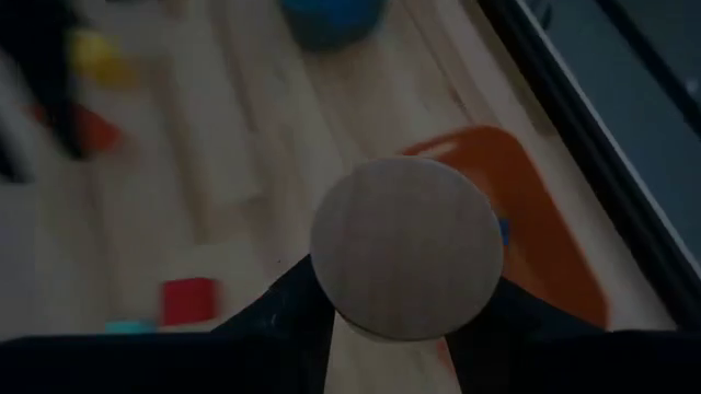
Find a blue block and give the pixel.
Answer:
(503, 229)

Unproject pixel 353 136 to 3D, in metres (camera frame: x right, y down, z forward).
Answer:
(0.000, -0.054, 0.310)

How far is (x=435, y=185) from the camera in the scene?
0.226 feet

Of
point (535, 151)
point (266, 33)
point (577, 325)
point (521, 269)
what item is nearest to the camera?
point (577, 325)

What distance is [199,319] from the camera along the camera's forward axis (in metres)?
0.246

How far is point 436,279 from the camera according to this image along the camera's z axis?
0.212ft

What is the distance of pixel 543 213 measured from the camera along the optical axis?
23.4cm

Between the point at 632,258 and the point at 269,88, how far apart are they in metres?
0.330

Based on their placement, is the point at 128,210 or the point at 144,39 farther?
the point at 144,39

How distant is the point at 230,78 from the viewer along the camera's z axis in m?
0.333

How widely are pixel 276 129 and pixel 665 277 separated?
0.321 metres

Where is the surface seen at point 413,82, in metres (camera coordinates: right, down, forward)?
(0.054, -0.105, 0.322)

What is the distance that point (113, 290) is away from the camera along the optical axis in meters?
0.283

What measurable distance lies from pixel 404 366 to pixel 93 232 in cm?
27.5

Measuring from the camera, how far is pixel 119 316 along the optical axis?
0.277 m

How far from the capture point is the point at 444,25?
1.106 ft

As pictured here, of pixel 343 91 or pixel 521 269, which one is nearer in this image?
pixel 521 269
